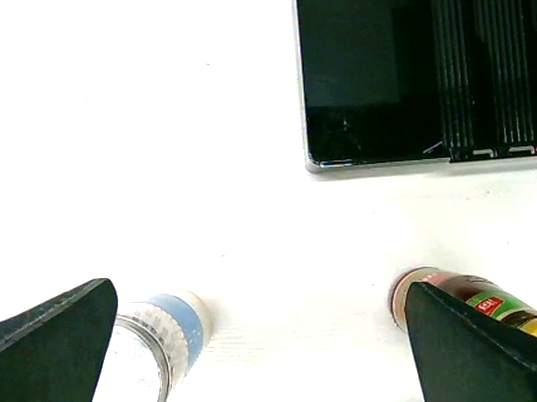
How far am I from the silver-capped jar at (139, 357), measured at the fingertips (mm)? About 98mm.
